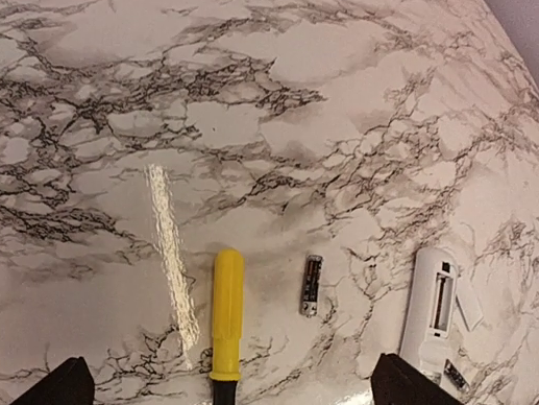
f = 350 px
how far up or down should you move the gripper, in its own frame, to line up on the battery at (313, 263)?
5 cm down
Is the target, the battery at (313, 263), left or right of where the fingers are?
Right
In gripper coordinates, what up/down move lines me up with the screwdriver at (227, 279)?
4 cm down
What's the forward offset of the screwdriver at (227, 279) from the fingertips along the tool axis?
11 cm
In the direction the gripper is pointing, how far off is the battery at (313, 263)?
13 cm
